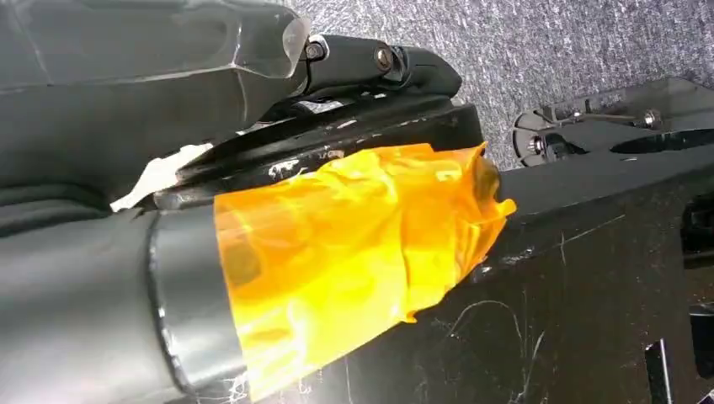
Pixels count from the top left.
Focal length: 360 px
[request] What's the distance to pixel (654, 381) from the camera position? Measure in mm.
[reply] 121 mm
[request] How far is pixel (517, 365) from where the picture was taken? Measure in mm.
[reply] 99 mm
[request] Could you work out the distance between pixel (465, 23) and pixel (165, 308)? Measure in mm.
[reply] 729 mm
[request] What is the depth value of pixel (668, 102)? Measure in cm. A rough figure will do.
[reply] 49 cm
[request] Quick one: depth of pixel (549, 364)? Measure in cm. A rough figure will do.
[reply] 10 cm
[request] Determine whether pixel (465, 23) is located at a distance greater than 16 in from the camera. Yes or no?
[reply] yes
